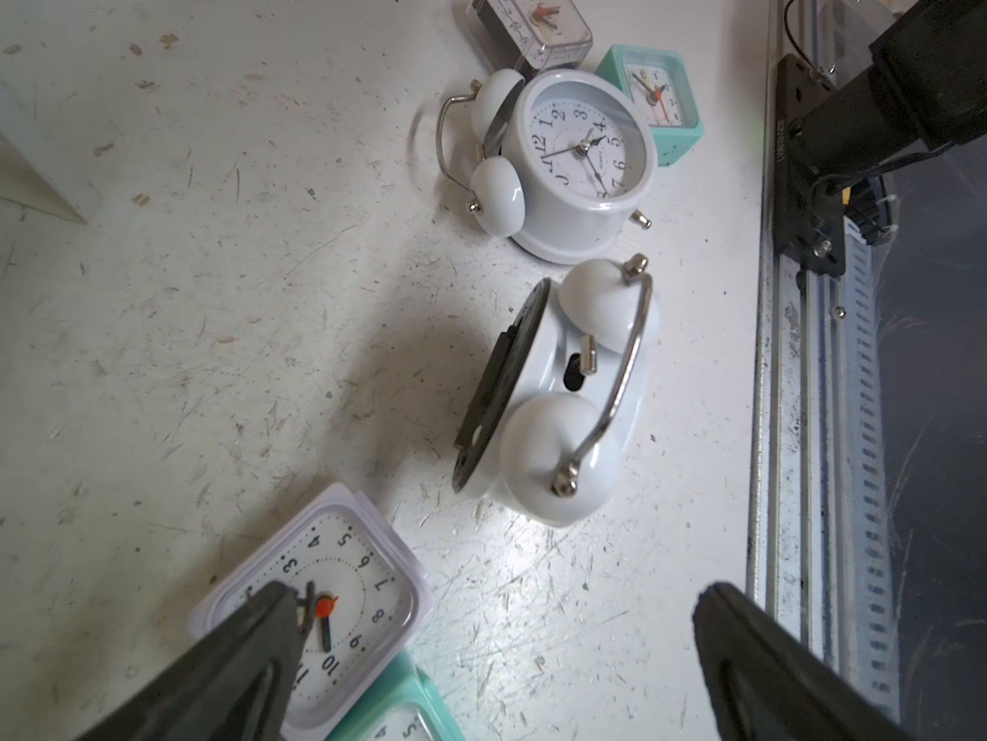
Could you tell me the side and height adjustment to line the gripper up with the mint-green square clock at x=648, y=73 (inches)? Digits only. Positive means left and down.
-3.8, -5.0
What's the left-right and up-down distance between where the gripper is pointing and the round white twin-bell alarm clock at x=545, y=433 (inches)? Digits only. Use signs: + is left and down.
-0.5, -0.9
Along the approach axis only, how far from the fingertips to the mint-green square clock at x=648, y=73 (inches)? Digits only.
10.1
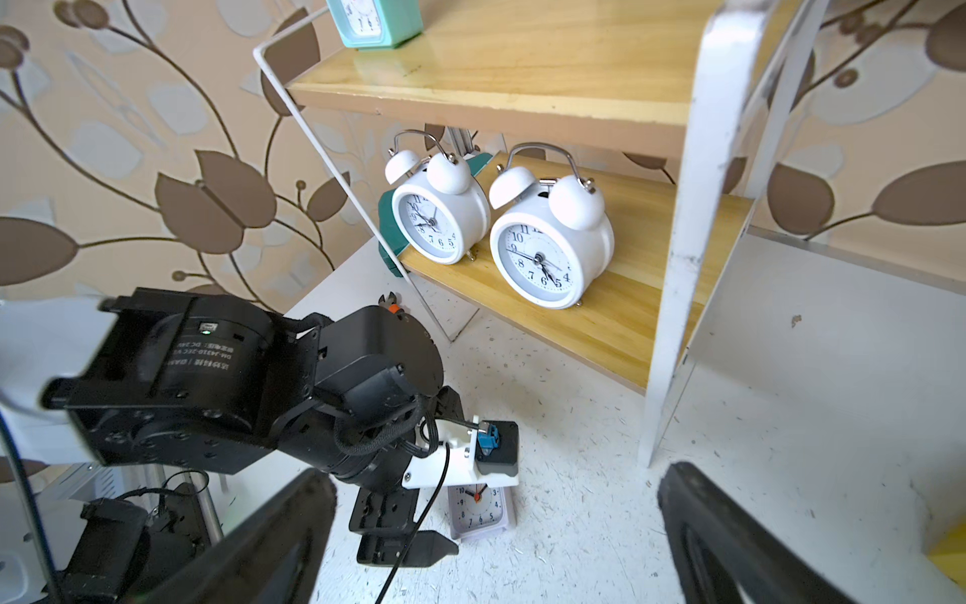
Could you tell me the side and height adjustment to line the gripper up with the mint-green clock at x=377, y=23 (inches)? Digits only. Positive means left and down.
+3.0, -5.4
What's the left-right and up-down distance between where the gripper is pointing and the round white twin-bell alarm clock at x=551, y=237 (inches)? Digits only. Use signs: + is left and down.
-1.5, -0.8
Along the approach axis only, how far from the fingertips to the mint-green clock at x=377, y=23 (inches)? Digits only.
8.0
